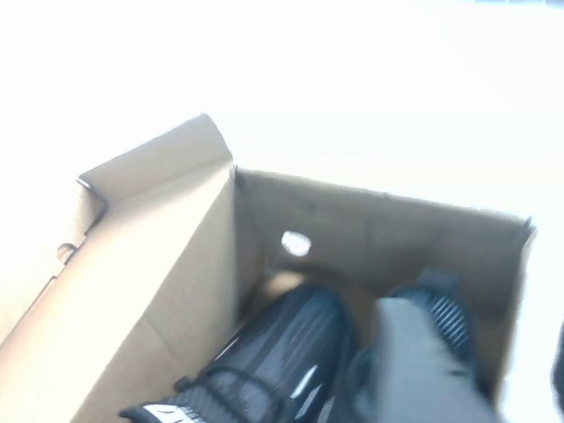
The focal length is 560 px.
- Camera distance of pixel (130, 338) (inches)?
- About 13.3 in.
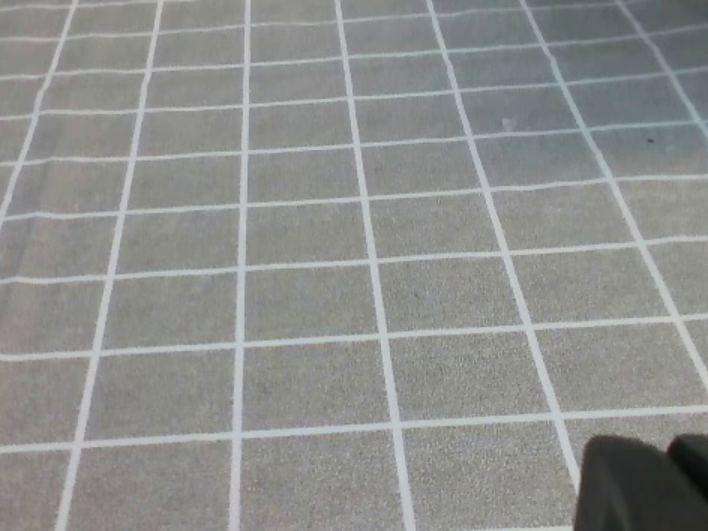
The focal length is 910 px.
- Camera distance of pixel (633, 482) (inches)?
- About 3.8 in.
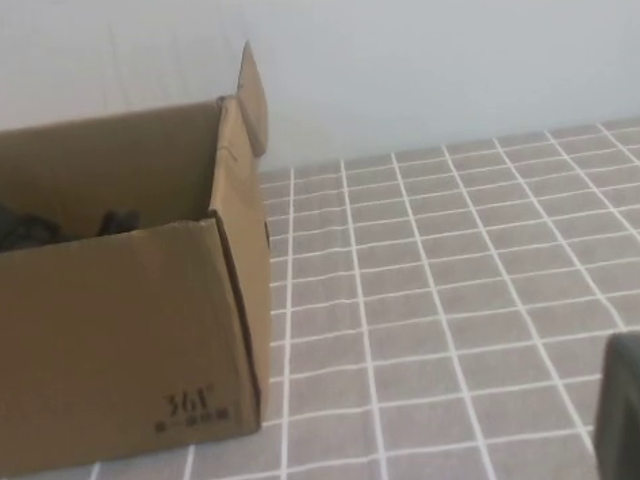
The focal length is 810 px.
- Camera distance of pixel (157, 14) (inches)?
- About 27.9 in.
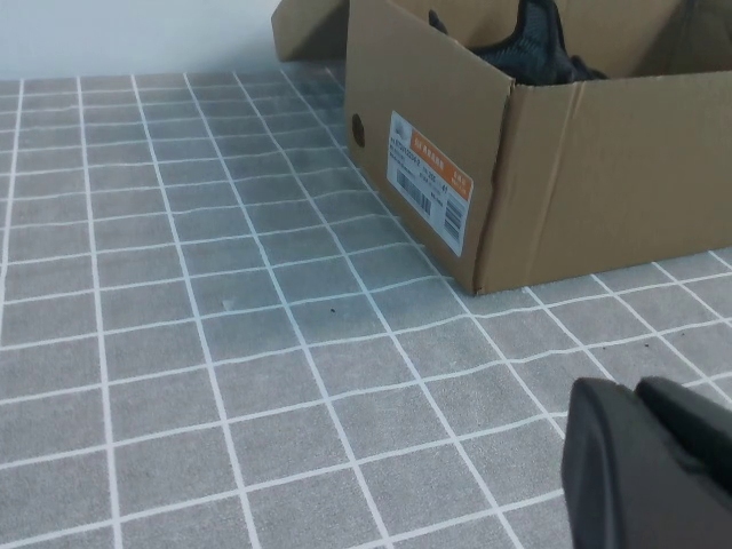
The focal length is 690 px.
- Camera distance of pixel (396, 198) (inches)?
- About 17.6 in.
